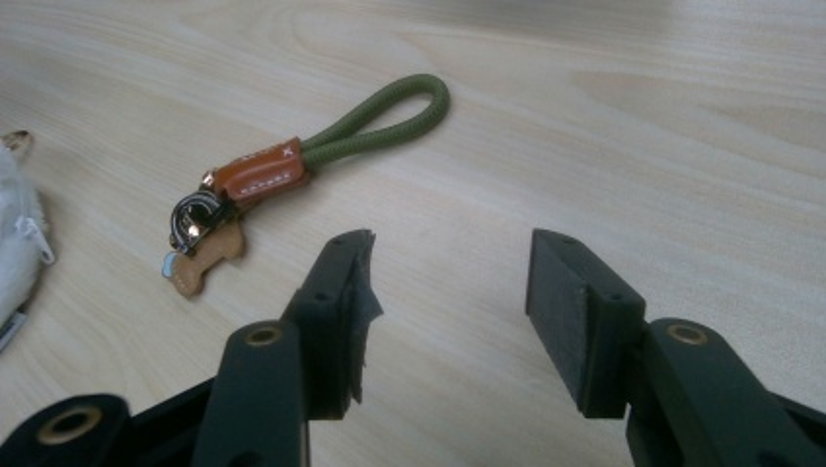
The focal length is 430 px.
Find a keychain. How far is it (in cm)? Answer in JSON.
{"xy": [267, 172], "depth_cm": 17.2}
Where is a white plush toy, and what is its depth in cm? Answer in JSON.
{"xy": [24, 248], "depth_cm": 21.3}
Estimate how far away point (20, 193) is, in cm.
22.8
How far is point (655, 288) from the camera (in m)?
0.13
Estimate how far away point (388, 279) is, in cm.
15.7
